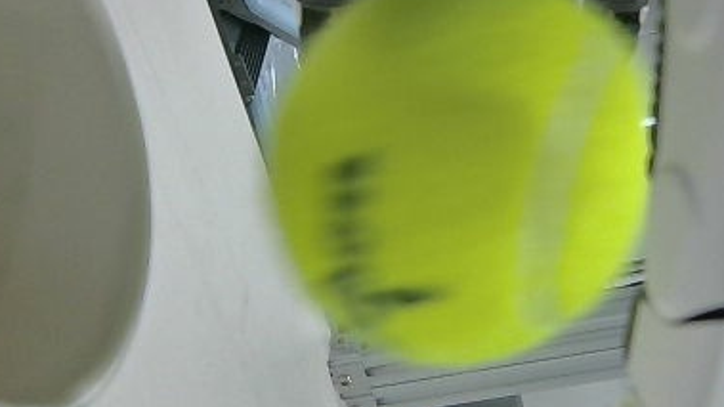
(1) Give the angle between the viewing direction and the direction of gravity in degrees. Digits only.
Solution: 79
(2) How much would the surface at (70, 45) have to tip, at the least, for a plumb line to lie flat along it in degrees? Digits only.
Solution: 11
